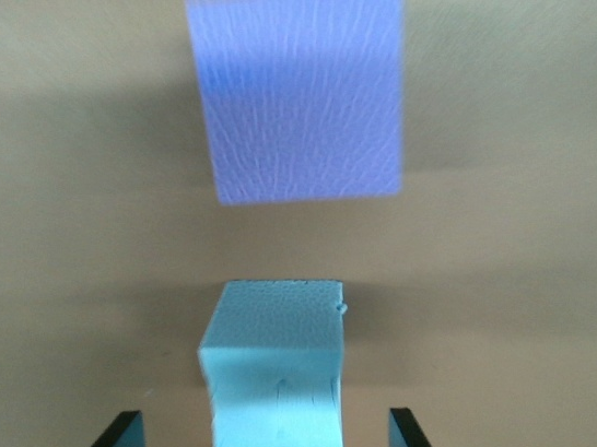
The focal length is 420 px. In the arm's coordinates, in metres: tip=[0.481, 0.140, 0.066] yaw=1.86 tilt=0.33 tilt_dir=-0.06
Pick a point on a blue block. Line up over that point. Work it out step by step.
Blue block: at (271, 349)
Going straight down, the gripper lands at: (271, 395)
Gap right in the picture: about 0.000 m
Gap up in the picture: about 0.021 m
Picture right, in the arm's axes = (cos(yaw), sin(yaw)) = (cos(1.86), sin(1.86)) = (-0.285, 0.958)
Picture up, in the arm's axes = (-sin(yaw), cos(yaw)) = (-0.958, -0.285)
Move = gap right * picture right + gap up * picture up = 0.000 * (-0.285, 0.958) + 0.021 * (-0.958, -0.285) = (-0.020, -0.006) m
Goal = tip + move = (0.481, 0.140) + (-0.020, -0.006) = (0.461, 0.134) m
Length of the move = sqrt((-0.020)^2 + (-0.006)^2) = 0.021 m
Lined up to begin with (within 0.02 m)? 0.021 >= 0.02, so no
